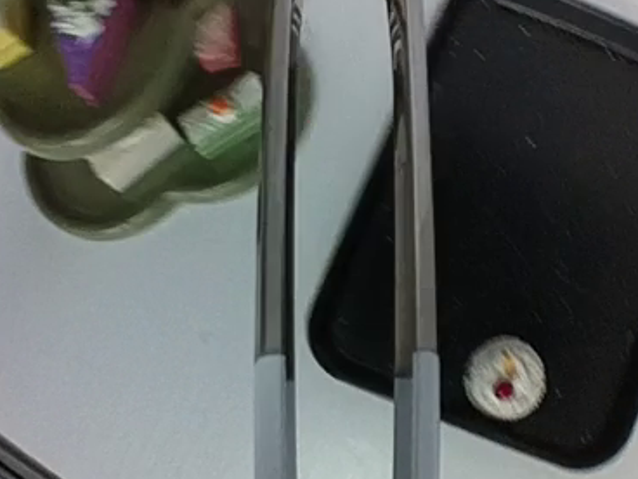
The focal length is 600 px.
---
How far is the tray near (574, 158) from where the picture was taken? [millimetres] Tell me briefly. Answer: Around 422 mm.
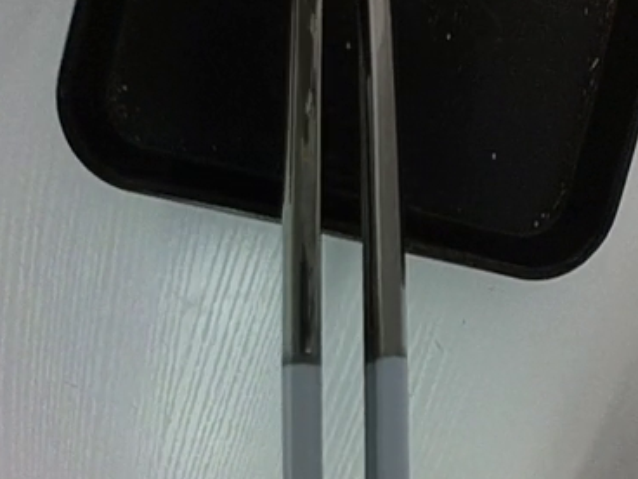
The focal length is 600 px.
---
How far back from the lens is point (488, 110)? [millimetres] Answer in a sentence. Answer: The camera is 252 mm from point (488, 110).
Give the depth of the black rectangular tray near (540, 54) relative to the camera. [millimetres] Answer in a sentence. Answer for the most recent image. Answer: I'd estimate 248 mm.
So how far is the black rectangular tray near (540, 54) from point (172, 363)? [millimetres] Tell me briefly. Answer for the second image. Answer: About 219 mm.
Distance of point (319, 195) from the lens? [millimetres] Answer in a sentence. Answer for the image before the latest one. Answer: The depth is 439 mm.
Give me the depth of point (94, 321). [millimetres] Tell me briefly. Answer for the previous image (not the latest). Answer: Looks like 440 mm.
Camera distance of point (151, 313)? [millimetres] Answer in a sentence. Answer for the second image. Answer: Its depth is about 258 mm.
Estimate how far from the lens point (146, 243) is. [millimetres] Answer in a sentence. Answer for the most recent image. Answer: I'd say 252 mm.
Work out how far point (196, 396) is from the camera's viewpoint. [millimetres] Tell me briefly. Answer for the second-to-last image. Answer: Close to 420 mm.
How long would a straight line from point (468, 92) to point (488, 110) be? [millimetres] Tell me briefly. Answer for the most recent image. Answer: Roughly 12 mm in a straight line.
